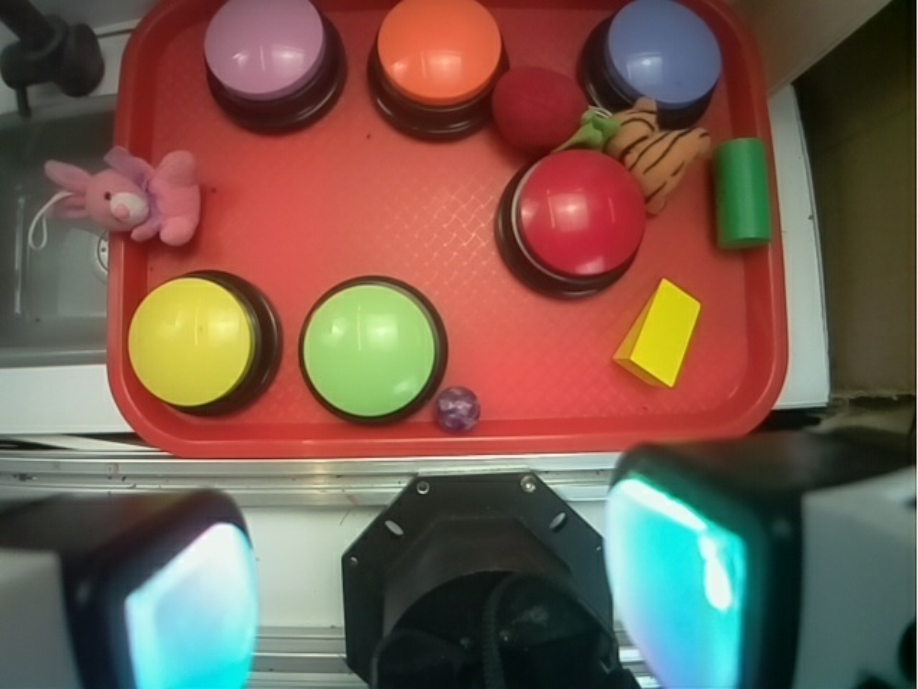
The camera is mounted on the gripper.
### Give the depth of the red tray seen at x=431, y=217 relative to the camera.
about 29.1 cm

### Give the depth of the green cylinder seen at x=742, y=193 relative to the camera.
about 27.0 cm

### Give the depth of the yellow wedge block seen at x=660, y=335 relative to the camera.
about 27.4 cm

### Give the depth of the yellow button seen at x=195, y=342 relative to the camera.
about 25.8 cm

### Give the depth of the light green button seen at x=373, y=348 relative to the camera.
about 25.7 cm

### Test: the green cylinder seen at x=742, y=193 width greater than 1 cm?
yes

